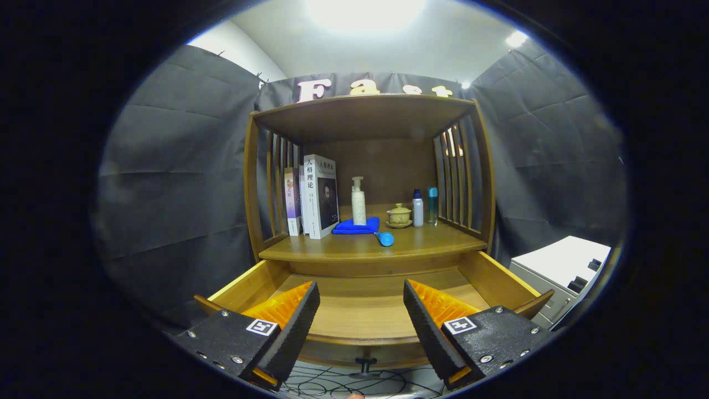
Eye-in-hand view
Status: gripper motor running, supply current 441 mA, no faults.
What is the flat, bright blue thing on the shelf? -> It looks like a folded blue cloth.
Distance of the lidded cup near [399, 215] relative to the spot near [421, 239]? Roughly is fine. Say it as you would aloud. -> Fifteen centimetres
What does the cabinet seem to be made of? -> The cabinet seems to be made of wood.
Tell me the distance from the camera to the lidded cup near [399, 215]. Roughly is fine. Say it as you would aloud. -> Fifty-six centimetres
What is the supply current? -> The supply current is 441 mA.
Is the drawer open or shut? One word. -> Open
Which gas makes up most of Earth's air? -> Nitrogen makes up most of Earth's air.
